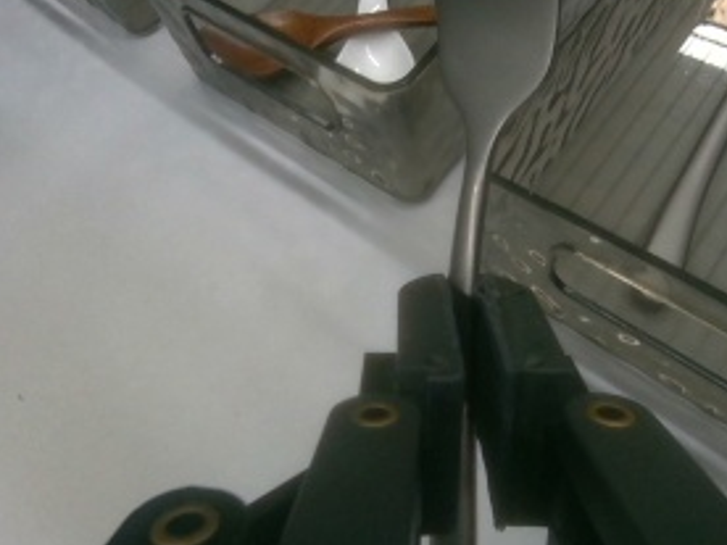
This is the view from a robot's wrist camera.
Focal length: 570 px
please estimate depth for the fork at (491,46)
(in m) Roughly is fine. 0.10
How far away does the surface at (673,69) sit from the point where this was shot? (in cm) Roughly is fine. 26
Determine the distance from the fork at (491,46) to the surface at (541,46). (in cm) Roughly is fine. 1
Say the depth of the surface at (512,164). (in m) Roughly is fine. 0.21
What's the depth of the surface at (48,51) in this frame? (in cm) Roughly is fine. 34
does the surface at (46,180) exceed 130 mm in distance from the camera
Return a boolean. True
